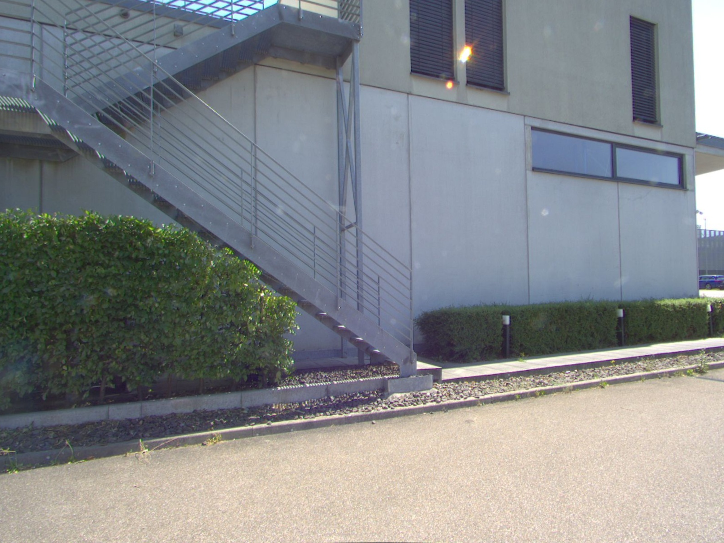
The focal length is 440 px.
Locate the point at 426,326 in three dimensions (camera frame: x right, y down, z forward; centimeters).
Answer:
(116, 96, 788)

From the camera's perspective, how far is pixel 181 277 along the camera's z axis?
4.77 m

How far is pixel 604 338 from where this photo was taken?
8556 millimetres

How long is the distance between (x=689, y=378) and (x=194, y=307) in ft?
25.0

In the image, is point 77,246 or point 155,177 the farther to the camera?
point 155,177

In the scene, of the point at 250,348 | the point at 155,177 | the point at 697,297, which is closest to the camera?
the point at 155,177

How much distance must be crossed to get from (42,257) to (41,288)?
0.28 m

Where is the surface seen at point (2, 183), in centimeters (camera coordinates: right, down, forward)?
(-482, -114, 619)

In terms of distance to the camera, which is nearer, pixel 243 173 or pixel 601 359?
pixel 243 173

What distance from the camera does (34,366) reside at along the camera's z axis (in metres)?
4.28

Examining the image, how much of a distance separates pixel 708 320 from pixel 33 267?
12.3 m

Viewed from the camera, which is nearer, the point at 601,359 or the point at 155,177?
the point at 155,177

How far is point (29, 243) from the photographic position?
425cm

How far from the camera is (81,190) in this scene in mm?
6514

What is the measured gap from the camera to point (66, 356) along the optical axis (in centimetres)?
444

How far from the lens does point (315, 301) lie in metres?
5.35

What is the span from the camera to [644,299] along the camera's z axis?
35.3 ft

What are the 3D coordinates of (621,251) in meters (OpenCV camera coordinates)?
(6.31, -0.47, 10.57)

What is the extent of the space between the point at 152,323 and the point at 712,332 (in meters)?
11.5

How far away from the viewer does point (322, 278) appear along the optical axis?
253 inches

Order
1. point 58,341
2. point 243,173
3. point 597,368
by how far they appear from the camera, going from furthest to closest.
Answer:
point 597,368 → point 243,173 → point 58,341

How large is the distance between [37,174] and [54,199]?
37 cm

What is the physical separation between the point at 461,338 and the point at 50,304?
5.53 m
